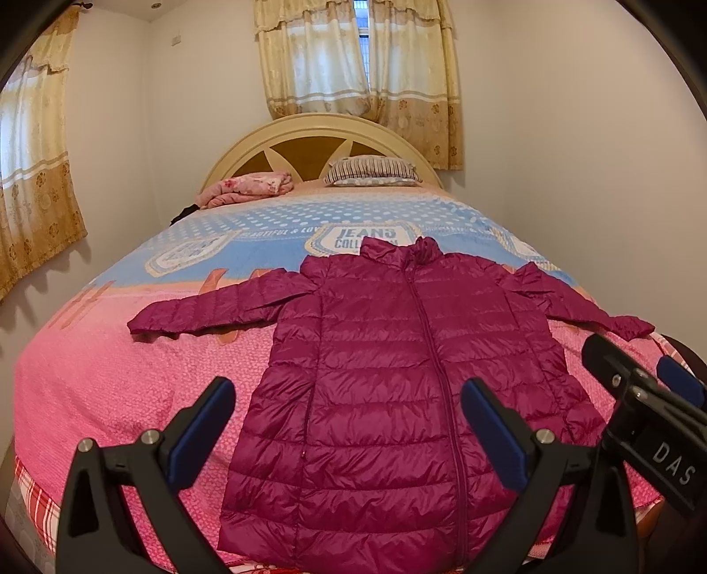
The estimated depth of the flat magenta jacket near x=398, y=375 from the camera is 0.276 meters.
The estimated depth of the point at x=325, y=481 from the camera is 0.202 meters.
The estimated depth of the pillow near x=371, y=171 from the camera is 1.451 meters.
